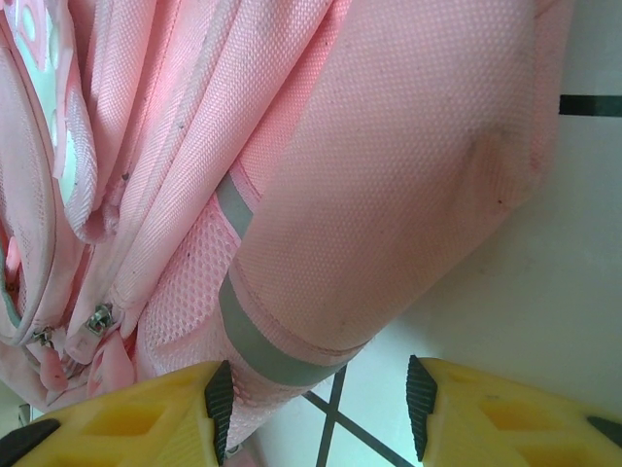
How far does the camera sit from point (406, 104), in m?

0.061 m

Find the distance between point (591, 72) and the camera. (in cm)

7.6 cm

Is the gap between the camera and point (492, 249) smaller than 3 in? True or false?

false

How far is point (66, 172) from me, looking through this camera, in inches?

5.2 in

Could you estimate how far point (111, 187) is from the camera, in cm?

13.2 cm

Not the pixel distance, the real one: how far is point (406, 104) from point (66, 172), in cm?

12.3 cm

